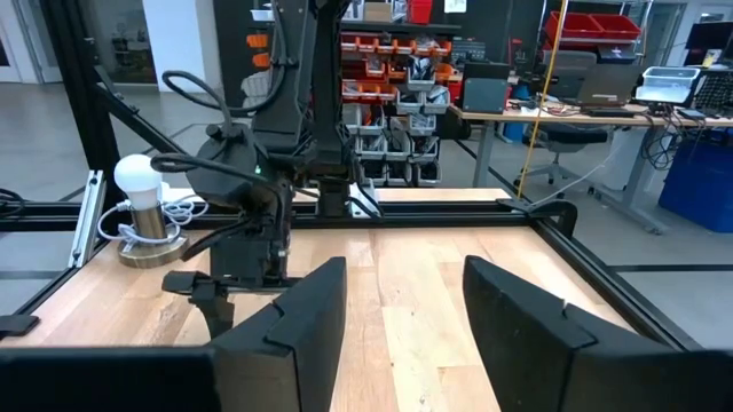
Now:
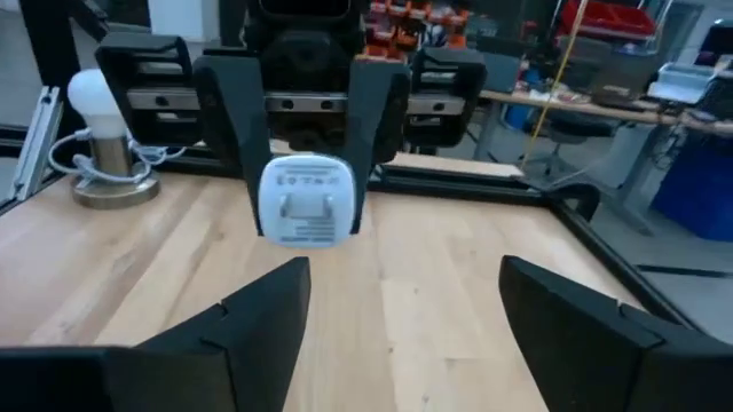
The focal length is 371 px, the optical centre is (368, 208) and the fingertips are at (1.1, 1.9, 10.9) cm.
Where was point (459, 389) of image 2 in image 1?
[449, 391]
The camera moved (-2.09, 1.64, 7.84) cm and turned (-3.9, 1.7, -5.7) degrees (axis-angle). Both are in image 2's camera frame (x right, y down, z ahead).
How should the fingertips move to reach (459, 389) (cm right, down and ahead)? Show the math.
Match in image 1: (449, 391)
Lens distortion: small
With the camera's turn undone = (449, 391) rotated by (3.9, -1.7, 5.7) degrees = (419, 366)
Disparity in x = 419 - 459 = -40 px
Pixels from centre = 419 - 368 = 51 px
Depth = (focal length · move right - pixels from centre · move ahead) / disparity = (371 · (-2.09) - 51 · 7.84) / (-40) = (-775.39 - 399.84) / (-40) = -1175.23 / (-40) = 29.4 cm
Right of the camera ≈ 7.3 cm
Down from the camera ≈ 14.6 cm
Offset = (right, down, depth) - fingertips = (7.3, 14.6, 29.4) - (1.1, 1.9, 10.9) = (6.2, 12.7, 18.5) cm
Is that point where the fingertips would close? no
